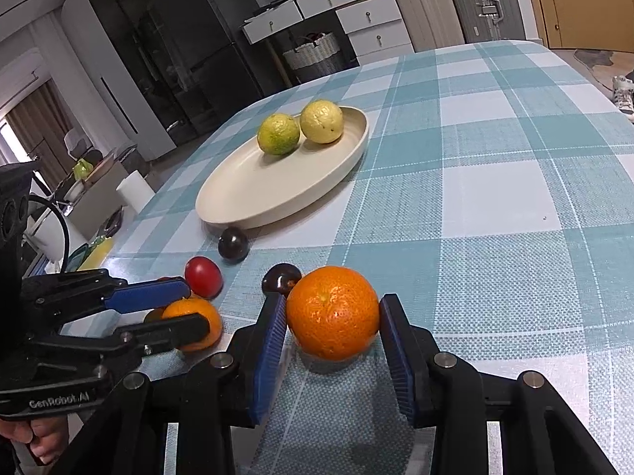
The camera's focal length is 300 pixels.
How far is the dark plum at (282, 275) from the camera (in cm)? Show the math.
True size ≈ 2.1 cm
Edges: (270, 291), (292, 264)
Apparent size = √((292 - 270)² + (291 - 264)²) = 35 px
Distance from the camera = focal length × true size / apparent size = 300 × 2.1 / 35 = 18.0 cm
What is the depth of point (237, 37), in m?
1.690
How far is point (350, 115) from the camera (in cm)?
31.3
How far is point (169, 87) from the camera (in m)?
2.231
